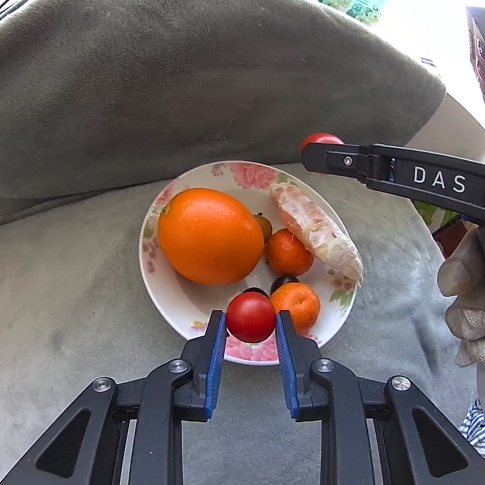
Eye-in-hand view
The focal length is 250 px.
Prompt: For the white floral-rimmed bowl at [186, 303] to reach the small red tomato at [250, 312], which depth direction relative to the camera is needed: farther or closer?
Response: closer

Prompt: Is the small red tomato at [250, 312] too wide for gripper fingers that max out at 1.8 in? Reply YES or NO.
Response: NO

